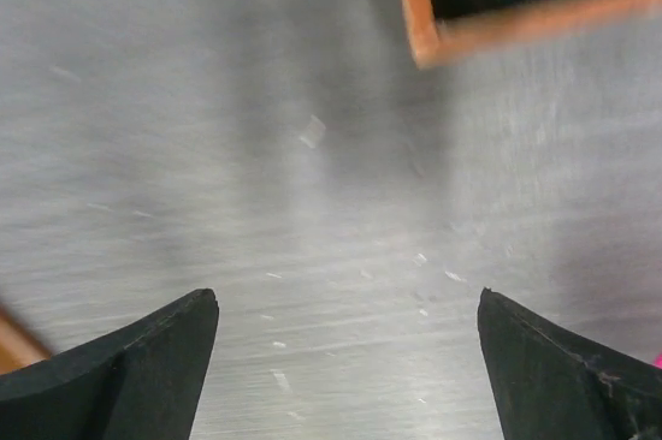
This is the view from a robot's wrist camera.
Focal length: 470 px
Operator: I need the approach-axis distance from the fingertips to the wooden tray seen at [437, 41].
a: 22 millimeters b: 86 millimeters c: 11 millimeters d: 43 millimeters
Robot: d
Operator: How far left or right should I steer the arm to line up with the wooden tray seen at [437, 41]?
a: left 26 millimeters b: right 26 millimeters
Robot: b
